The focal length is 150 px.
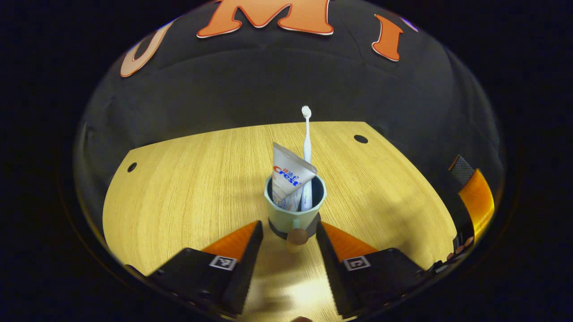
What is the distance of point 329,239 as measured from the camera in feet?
0.354

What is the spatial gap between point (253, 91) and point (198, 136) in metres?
0.249

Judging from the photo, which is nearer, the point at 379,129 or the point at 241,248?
the point at 241,248

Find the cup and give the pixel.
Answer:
(294,210)

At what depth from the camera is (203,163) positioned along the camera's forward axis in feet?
1.042

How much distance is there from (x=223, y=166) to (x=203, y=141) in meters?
0.156

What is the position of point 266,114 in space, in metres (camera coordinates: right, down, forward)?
(-0.058, -0.165, 0.388)

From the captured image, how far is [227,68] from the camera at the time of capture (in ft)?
0.794

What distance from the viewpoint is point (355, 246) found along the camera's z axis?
89mm

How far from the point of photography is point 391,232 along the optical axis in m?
0.198

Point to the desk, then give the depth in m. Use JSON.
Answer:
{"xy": [188, 179], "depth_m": 0.278}

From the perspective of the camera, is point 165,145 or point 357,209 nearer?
point 357,209

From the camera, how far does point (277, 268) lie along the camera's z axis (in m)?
0.163

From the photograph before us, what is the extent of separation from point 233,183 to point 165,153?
11.54 inches

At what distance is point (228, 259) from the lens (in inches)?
2.76

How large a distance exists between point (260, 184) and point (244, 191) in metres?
0.037

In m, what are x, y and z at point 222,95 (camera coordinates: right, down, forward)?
(-0.167, -0.206, 0.303)

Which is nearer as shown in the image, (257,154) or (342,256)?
(342,256)

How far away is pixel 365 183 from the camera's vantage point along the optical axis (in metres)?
0.290
